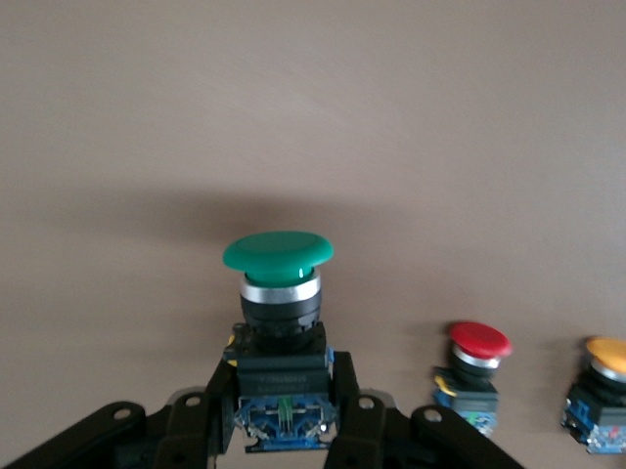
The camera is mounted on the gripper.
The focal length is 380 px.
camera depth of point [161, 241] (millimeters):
239
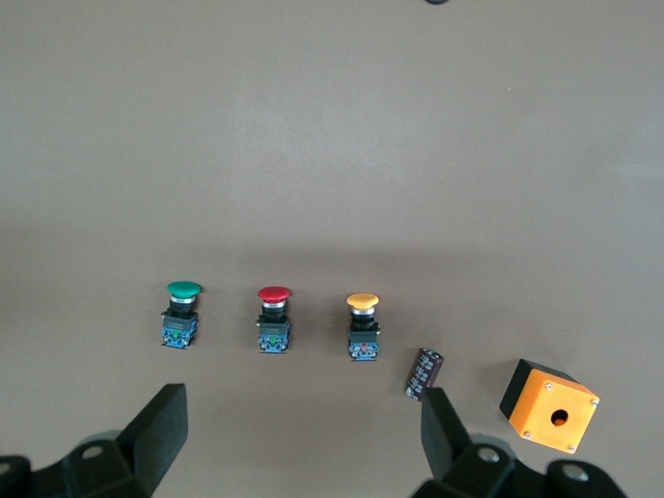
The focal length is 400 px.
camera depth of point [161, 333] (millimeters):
520
